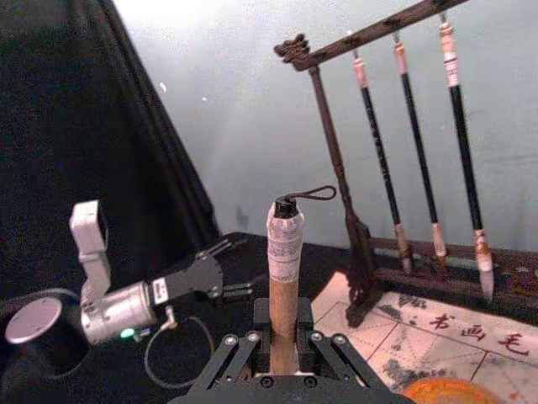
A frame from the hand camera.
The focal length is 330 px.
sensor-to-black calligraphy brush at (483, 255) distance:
12.4 in
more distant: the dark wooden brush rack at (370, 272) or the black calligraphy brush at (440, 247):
The dark wooden brush rack
